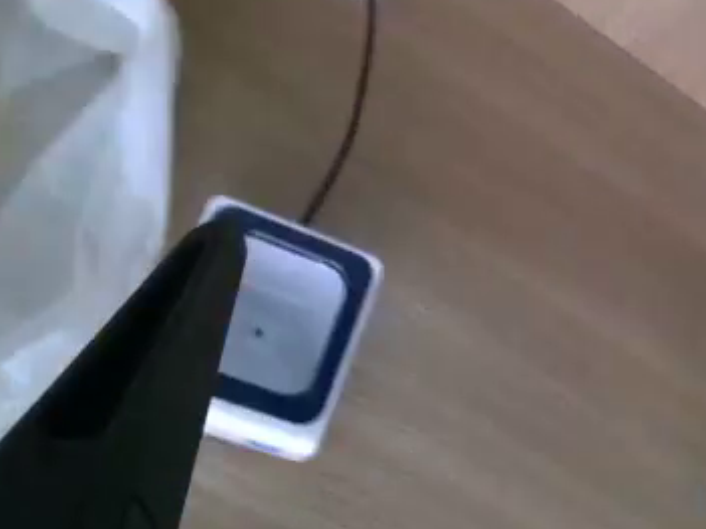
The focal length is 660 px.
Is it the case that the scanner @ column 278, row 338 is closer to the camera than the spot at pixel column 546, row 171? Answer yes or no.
Yes.
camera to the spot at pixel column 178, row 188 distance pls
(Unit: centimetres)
36.6 centimetres.
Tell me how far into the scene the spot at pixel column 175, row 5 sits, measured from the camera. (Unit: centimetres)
39.7 centimetres.
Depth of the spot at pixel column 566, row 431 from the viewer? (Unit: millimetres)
389 millimetres.
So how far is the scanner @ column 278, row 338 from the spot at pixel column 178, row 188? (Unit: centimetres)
9.7 centimetres.
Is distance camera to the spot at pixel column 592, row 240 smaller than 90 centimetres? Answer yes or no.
Yes.
